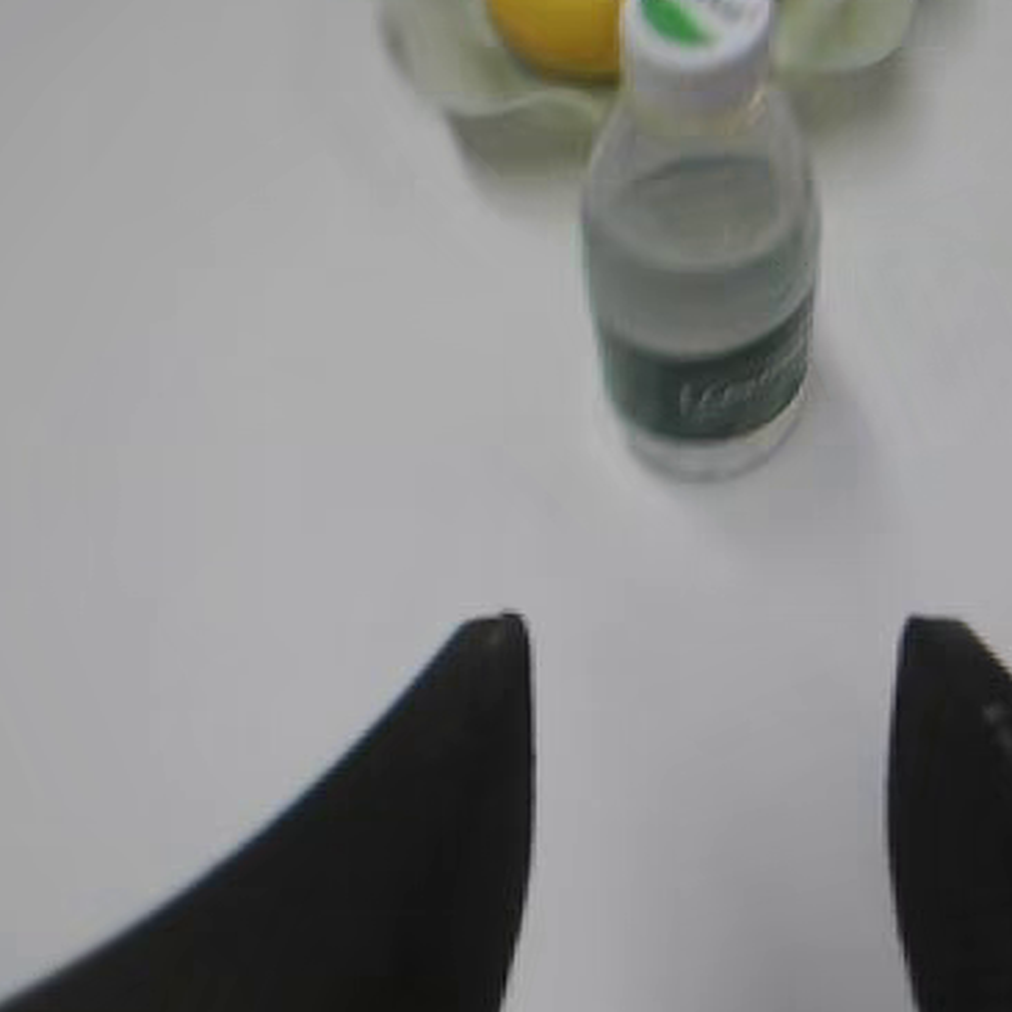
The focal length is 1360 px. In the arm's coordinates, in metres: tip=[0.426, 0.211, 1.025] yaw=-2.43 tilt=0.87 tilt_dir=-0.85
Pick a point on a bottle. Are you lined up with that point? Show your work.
Bottle: pixel (700, 219)
Where the gripper would land, going straight down: (701, 984)
Error right in the picture ≈ 0.000 m
Error up in the picture ≈ 0.147 m
Picture right, in the arm's axes = (cos(yaw), sin(yaw)) = (cos(-2.43), sin(-2.43)) = (-0.757, -0.653)
Picture up, in the arm's axes = (-sin(yaw), cos(yaw)) = (0.653, -0.757)
Move = error right × picture right + error up × picture up = 0.000 × (-0.757, -0.653) + 0.147 × (0.653, -0.757) = (0.096, -0.111) m
Target = tip + move = (0.426, 0.211) + (0.096, -0.111) = (0.522, 0.100) m
Distance to move = √(0.096² + (-0.111)²) = 0.147 m
Lined up (within 0.02 m)? 0.147 ≥ 0.02, so no
